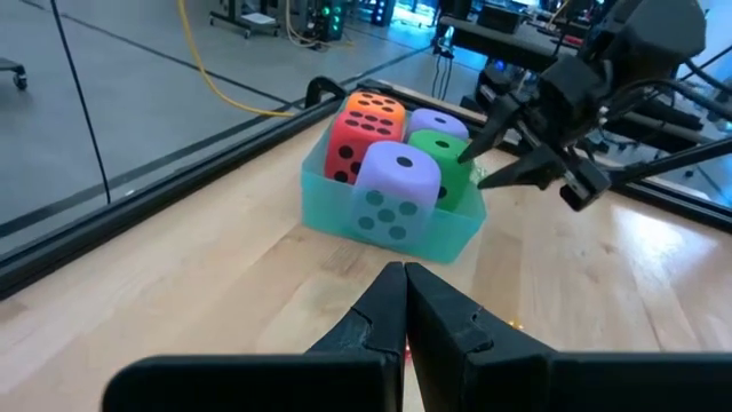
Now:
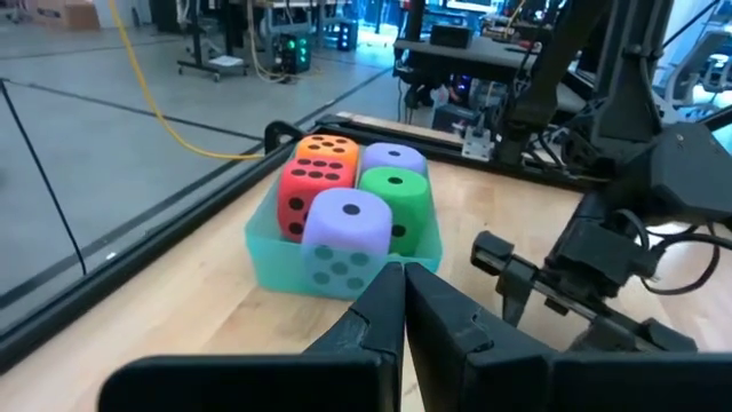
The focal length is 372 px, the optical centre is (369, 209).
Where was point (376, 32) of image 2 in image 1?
[412, 11]
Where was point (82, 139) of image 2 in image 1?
[111, 76]
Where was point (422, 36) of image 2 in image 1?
[469, 15]
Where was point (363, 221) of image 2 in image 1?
[414, 173]
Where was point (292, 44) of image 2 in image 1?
[326, 10]
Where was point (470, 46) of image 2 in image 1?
[516, 32]
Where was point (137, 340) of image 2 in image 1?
[192, 251]
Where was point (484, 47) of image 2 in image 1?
[530, 36]
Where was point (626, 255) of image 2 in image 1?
moved
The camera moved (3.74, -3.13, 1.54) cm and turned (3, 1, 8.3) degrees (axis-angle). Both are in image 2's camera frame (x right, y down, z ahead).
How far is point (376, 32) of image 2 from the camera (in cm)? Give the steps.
In image 1: (412, 11)
Lens distortion: small
Corrected for the turn = (412, 11) rotated by (-3, -1, -8.3) degrees = (378, 32)
Shift in x = 378 − 376 = 2 px, too small to triangulate
Depth by eye ≈ 567.0 cm
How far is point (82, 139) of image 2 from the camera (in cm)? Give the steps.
In image 1: (111, 76)
Lens distortion: small
Corrected for the turn = (111, 76) rotated by (-3, -1, -8.3) degrees = (90, 135)
Shift in x = 90 − 82 = 8 px, too small to triangulate
Depth by eye ≈ 240.3 cm
